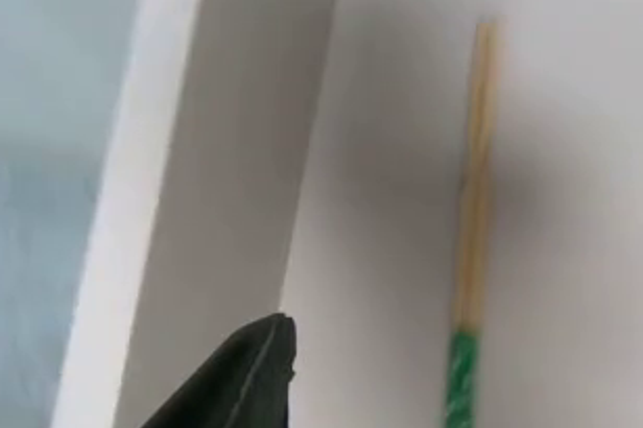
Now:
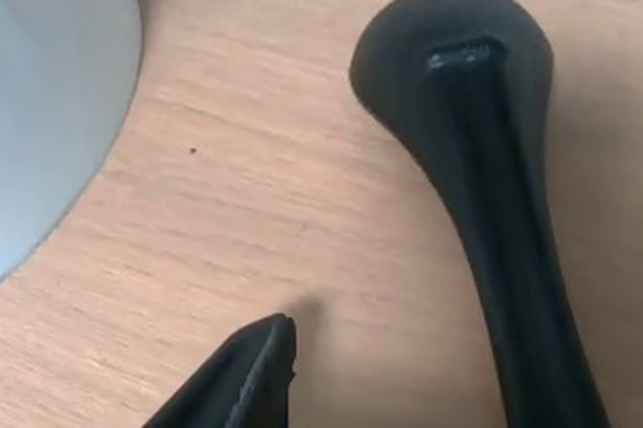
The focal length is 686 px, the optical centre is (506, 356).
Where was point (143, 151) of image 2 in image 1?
out of view
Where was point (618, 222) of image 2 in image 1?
out of view
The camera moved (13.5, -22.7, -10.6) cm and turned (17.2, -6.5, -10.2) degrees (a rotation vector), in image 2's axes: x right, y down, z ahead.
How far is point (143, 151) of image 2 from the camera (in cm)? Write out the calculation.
In image 1: out of view, so can't triangulate
Depth by eye ≈ 15.9 cm
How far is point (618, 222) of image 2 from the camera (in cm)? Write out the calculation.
In image 1: out of view, so can't triangulate
Depth by eye ≈ 14.6 cm
